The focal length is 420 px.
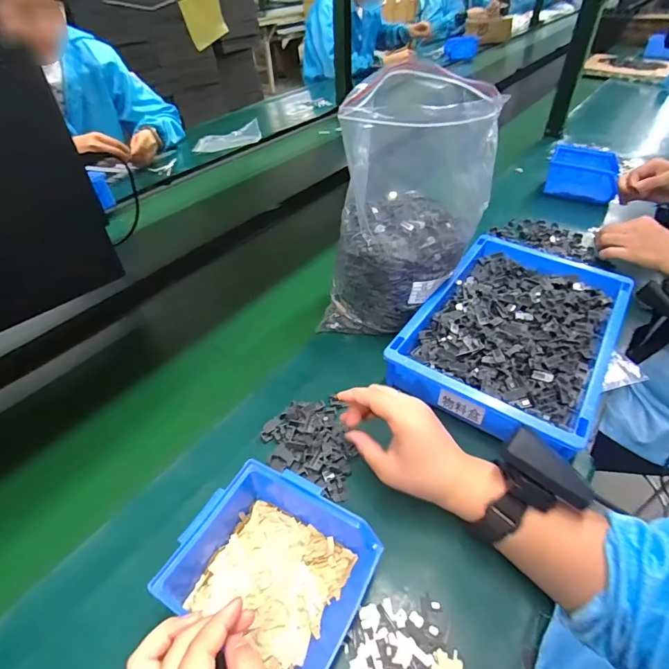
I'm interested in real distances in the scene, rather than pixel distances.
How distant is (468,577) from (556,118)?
1.200 metres

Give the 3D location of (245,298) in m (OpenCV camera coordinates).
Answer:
(-0.184, -0.074, 0.857)

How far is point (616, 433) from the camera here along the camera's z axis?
2.426 feet

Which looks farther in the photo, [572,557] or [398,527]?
[398,527]

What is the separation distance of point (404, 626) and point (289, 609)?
0.093 metres

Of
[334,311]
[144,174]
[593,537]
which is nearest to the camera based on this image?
[593,537]

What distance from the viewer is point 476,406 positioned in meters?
0.442

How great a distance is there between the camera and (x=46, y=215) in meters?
0.562

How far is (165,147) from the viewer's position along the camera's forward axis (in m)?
1.213

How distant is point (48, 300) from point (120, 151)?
596 mm

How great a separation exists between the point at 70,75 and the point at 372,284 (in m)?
1.228

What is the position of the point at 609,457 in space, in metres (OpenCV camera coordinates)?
(0.506, 0.226, 0.764)

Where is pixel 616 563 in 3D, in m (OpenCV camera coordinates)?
(0.197, 0.160, 0.291)

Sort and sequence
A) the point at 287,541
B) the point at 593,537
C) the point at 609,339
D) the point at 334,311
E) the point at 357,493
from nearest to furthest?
the point at 593,537 → the point at 287,541 → the point at 357,493 → the point at 609,339 → the point at 334,311

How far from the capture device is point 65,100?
118.0 centimetres

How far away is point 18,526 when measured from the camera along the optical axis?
386 mm

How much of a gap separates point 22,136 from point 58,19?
0.818 meters

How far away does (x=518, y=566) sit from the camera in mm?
349

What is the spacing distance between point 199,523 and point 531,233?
28.92 inches

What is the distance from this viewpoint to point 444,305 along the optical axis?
22.48 inches

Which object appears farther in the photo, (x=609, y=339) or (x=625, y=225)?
(x=625, y=225)

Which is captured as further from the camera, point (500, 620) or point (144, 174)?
point (144, 174)

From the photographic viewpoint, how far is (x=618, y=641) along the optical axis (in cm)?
28.5
